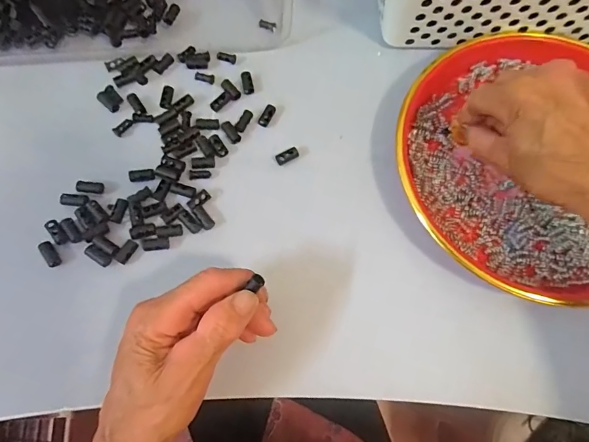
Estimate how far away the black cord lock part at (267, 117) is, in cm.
33.1
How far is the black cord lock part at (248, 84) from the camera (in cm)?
34.0
